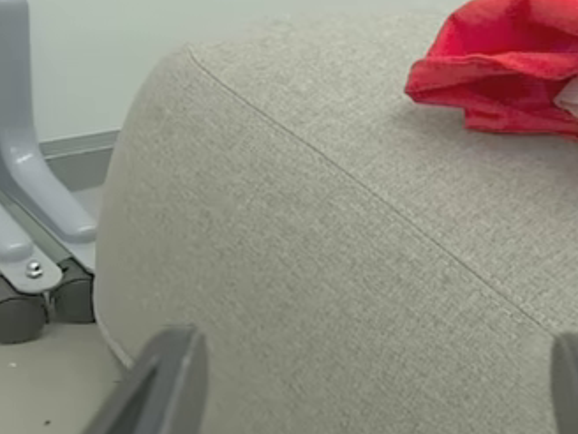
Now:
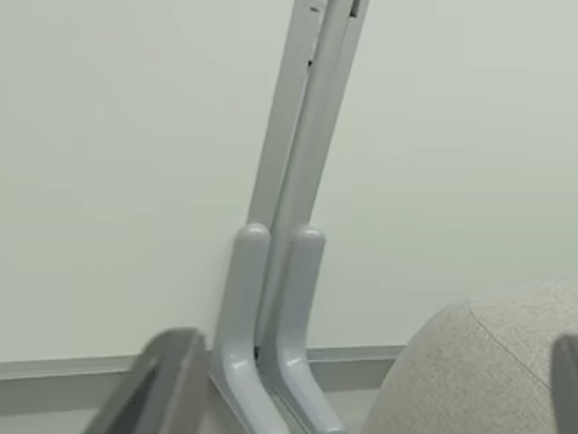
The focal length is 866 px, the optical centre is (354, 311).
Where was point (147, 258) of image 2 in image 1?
out of view
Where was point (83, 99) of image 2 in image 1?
out of view
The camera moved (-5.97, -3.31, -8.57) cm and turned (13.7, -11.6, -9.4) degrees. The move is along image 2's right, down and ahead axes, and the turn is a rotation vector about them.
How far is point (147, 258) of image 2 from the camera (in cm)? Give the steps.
Same point in image 1: out of view, so can't triangulate
Depth ≈ 86.5 cm
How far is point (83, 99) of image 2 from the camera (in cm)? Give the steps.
Same point in image 1: out of view, so can't triangulate
Depth ≈ 75.5 cm
